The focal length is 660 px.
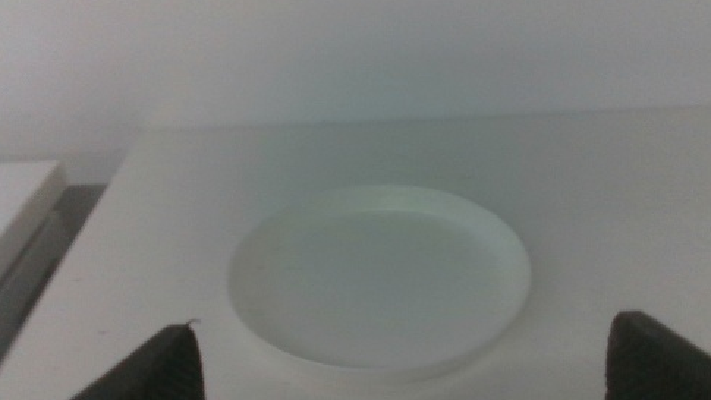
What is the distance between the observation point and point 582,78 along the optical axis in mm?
620

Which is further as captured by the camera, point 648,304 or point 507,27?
point 507,27

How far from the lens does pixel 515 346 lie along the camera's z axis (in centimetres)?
37.1

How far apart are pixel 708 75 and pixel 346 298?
0.44 metres

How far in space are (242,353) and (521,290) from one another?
0.17 meters

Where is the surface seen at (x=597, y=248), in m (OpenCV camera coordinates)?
(0.165, 0.033, 0.447)

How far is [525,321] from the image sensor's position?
0.39m

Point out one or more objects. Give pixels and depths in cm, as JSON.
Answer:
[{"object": "white bowl", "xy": [381, 280], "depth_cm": 42.8}]

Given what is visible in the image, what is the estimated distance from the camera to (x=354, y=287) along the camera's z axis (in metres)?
0.42

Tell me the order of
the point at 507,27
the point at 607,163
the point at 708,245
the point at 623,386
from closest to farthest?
1. the point at 623,386
2. the point at 708,245
3. the point at 607,163
4. the point at 507,27

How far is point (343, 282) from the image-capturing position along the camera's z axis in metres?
0.43

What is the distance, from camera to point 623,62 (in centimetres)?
61.2

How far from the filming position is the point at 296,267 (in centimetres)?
44.6

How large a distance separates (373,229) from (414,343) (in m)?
0.12

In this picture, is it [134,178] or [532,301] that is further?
[134,178]

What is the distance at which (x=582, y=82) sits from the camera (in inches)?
24.52

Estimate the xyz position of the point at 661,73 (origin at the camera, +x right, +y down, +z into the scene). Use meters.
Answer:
(0.289, -0.119, 0.618)

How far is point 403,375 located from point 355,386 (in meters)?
0.03
